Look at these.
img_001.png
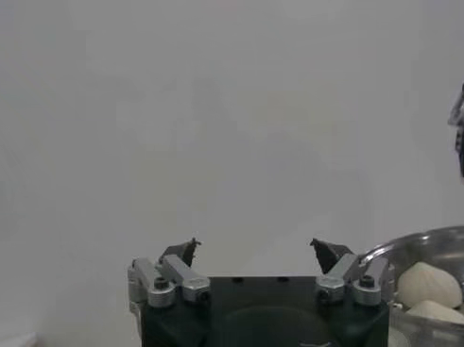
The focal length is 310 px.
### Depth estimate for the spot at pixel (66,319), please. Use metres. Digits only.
0.687

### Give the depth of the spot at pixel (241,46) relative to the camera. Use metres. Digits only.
0.658

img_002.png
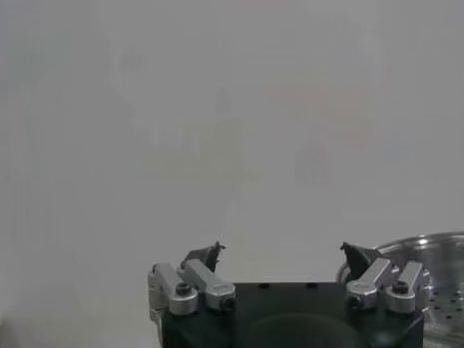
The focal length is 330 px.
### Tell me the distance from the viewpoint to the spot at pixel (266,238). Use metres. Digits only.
0.674

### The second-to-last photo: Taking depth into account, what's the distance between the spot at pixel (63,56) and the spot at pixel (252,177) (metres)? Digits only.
0.468

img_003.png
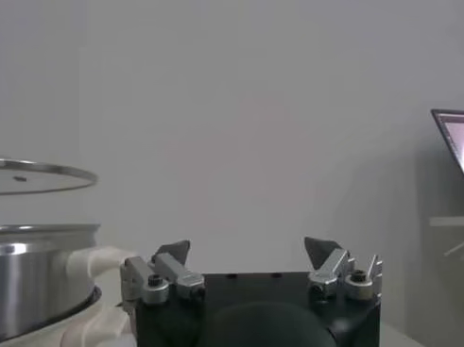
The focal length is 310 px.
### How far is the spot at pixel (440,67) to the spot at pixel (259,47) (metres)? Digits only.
0.467

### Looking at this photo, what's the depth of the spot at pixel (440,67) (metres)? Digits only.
0.771

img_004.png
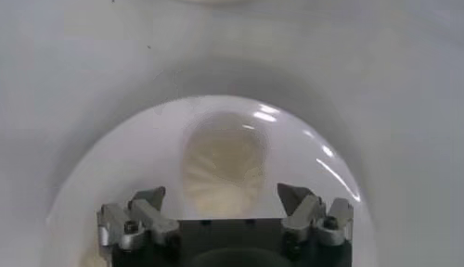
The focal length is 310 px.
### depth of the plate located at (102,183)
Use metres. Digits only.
0.274

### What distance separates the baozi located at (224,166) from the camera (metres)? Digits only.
0.267

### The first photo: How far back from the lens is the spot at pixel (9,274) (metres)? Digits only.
0.675

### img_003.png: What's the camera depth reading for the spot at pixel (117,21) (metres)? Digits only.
0.703

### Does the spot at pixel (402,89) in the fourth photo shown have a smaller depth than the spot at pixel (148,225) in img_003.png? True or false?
True

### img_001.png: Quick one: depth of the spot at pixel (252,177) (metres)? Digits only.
0.675

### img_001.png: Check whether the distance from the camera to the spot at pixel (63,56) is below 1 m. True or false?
True

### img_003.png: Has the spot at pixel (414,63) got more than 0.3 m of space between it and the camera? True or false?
True

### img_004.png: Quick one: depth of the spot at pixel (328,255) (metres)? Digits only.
0.150

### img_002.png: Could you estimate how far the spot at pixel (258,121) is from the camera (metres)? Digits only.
0.652

